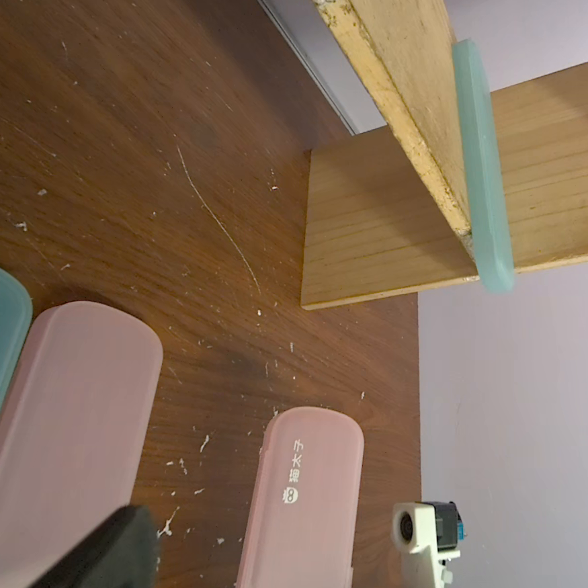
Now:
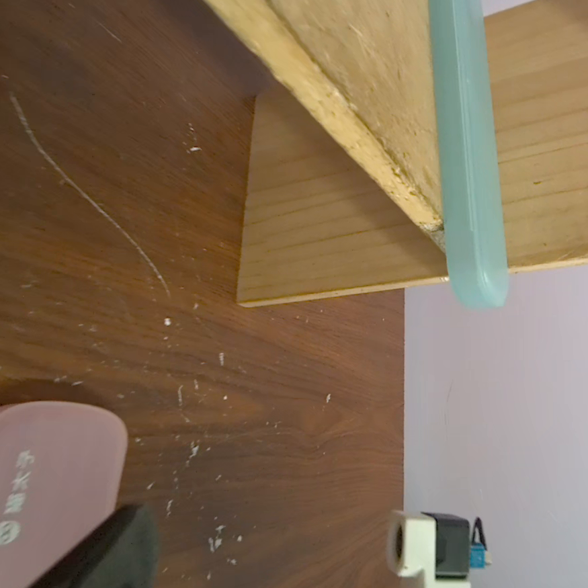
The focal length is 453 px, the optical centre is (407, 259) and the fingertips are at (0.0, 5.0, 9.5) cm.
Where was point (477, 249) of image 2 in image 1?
[495, 247]
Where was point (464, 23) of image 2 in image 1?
[480, 97]
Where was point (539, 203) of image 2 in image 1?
[534, 222]
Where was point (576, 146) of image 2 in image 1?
[559, 182]
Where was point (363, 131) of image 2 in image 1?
[432, 164]
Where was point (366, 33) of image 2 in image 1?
[431, 109]
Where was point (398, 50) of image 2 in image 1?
[444, 118]
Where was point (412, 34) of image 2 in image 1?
[449, 107]
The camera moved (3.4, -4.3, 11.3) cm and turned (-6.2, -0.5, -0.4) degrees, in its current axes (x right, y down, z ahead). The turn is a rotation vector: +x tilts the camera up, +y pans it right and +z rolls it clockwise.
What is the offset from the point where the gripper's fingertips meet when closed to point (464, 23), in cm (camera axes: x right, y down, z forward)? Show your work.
Match in image 1: (480, 97)
Lens distortion: small, but non-square pixels can throw off triangulation
Depth by eye ≈ 26.8 cm
Right of the camera ≈ 3.4 cm
Down from the camera ≈ -13.1 cm
Offset = (right, down, depth) − fingertips = (3.4, -13.1, 26.8) − (0.0, 5.0, 9.5) = (3.4, -18.1, 17.3) cm
Would closing now pinch that exact spot? no
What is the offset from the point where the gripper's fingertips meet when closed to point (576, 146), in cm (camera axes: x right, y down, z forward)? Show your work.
Match in image 1: (559, 182)
Lens distortion: small, but non-square pixels can throw off triangulation
Depth by eye ≈ 30.6 cm
Right of the camera ≈ 11.5 cm
Down from the camera ≈ -7.2 cm
Offset = (right, down, depth) − fingertips = (11.5, -7.2, 30.6) − (0.0, 5.0, 9.5) = (11.5, -12.2, 21.1) cm
Would closing now pinch that exact spot? no
